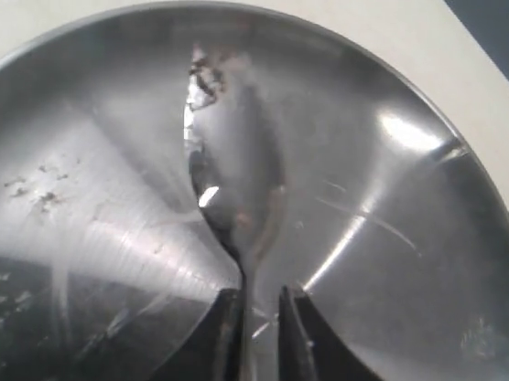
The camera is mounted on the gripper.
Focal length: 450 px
Prompt: Find a silver spoon and give the pixel. If it isn't there, say n/a.
Response: <236, 178>

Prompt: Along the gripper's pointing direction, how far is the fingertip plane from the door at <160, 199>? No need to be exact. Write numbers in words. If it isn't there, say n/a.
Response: n/a

